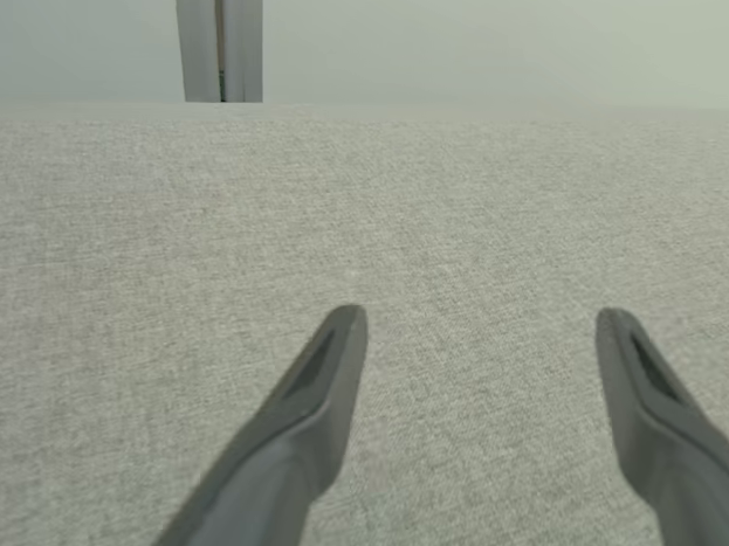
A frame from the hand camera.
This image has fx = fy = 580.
1. How far away from the viewer does point (71, 199) sit? Reply in plain English.
Measured from the camera, point (71, 199) is 22.1 centimeters away.
2. Which is the closer of the two, point (228, 249) or point (647, 378)? Reply in plain English.
Comparing point (228, 249) and point (647, 378), the smaller distance from the camera belongs to point (647, 378).
3. How far into the scene is point (414, 39), counting from the camera? Reply in plain English.
Point (414, 39) is at a depth of 64.6 centimeters.
4. Which of point (635, 531) and point (428, 400) is at the greater distance from the camera? Reply in plain English.
Comparing how far point (635, 531) and point (428, 400) are from the camera, the farther is point (428, 400).
5. What's the distance from my viewpoint to point (5, 365)? Reply in plain English.
Judging by eye, point (5, 365) is 15.7 centimeters from the camera.
6. need distance point (428, 400) to point (635, 531)
Reply in plain English.
As the crow flies, point (428, 400) to point (635, 531) is 6.3 centimeters.
